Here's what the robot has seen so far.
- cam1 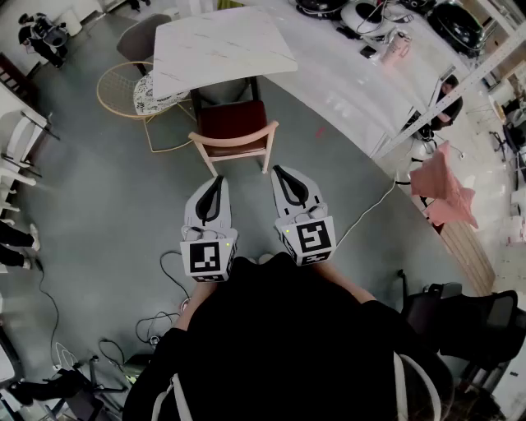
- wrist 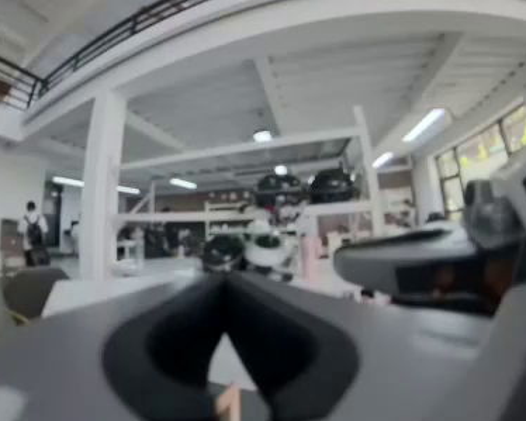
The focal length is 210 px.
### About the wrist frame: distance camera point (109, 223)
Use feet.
4.8 ft

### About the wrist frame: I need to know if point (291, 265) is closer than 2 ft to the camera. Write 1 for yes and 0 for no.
0

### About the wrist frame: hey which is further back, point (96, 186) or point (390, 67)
point (390, 67)

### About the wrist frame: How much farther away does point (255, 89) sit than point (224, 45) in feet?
3.2 ft

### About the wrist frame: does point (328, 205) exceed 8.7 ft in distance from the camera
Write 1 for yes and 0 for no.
0

